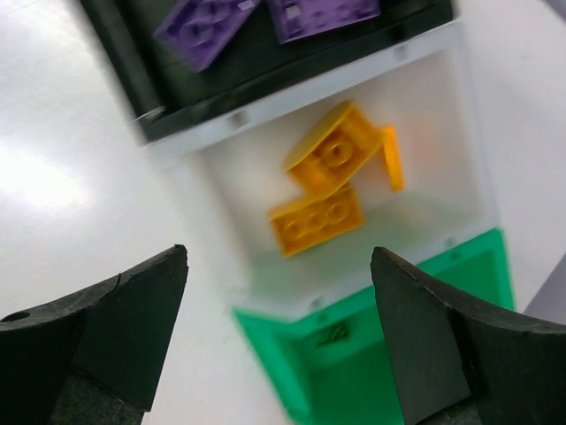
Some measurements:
What's the fingertip-to-target distance if the target is the white bin at x=433, y=133? Reply in plain English. The Euclidean distance from the gripper fingertips to the white bin at x=433, y=133 is 0.136 m.
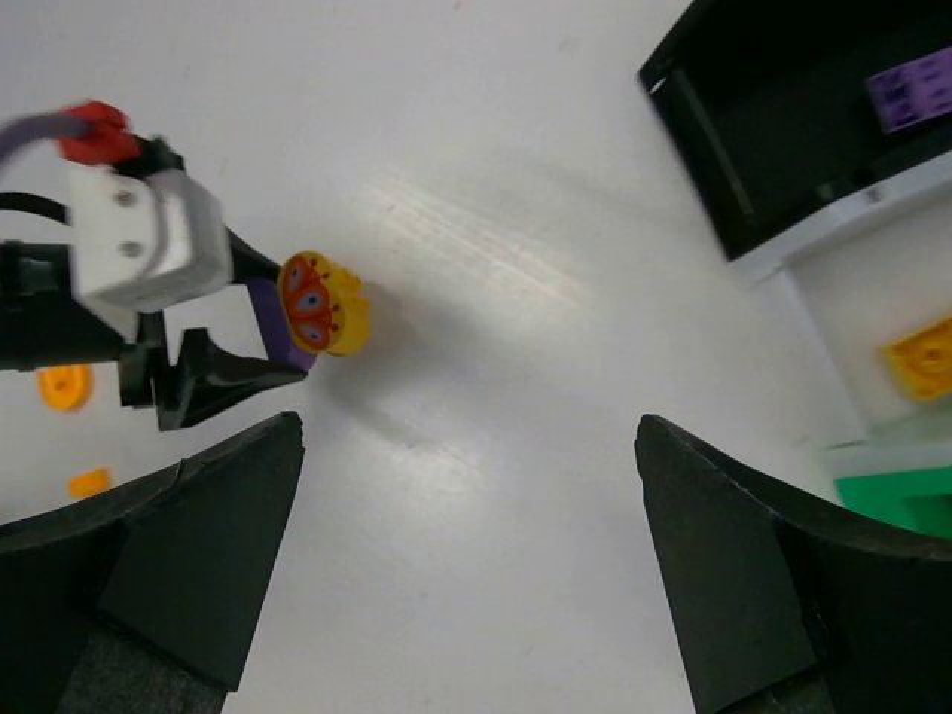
What's the fingertip-to-target distance if the target is the purple lego? Reply in plain English. The Euclidean distance from the gripper fingertips to the purple lego is 0.303 m.
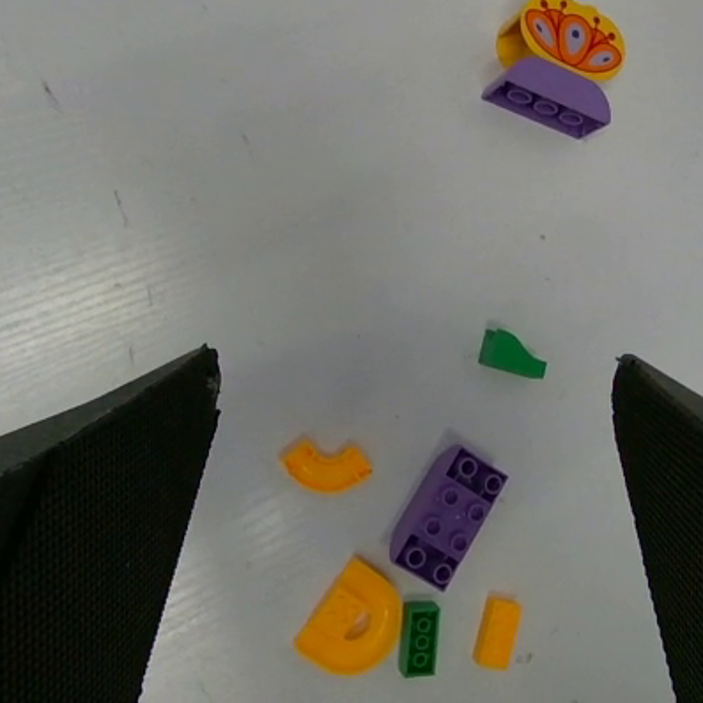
What's the fingertip-to-target distance if the target is the small green brick at x=420, y=638? Reply in plain English. The Euclidean distance from the gripper fingertips to the small green brick at x=420, y=638 is 0.244 m.
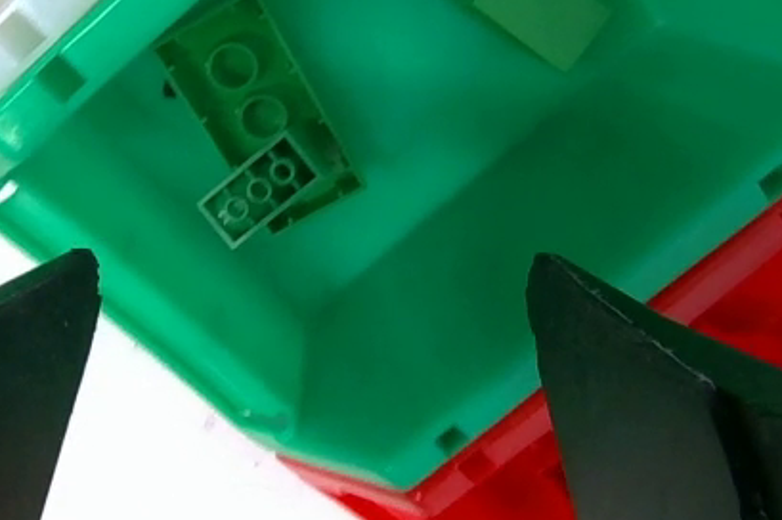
What's the fingertip-to-target distance if the target is the green bin at x=742, y=8? Reply in plain English. The Euclidean distance from the gripper fingertips to the green bin at x=742, y=8 is 0.113 m.
